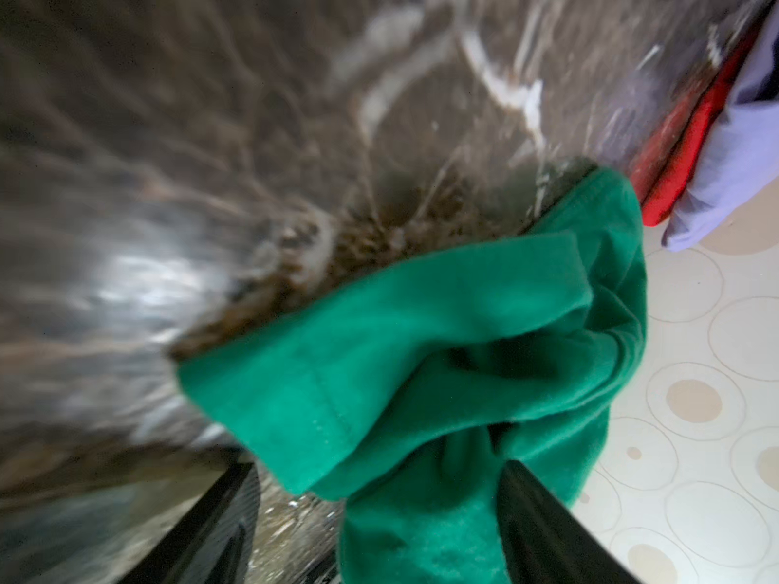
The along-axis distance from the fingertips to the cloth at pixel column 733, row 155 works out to 0.201m.
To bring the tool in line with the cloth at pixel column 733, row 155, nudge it right.
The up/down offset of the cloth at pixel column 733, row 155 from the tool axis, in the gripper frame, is 0.064m up.
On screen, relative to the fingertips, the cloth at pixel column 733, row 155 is higher.
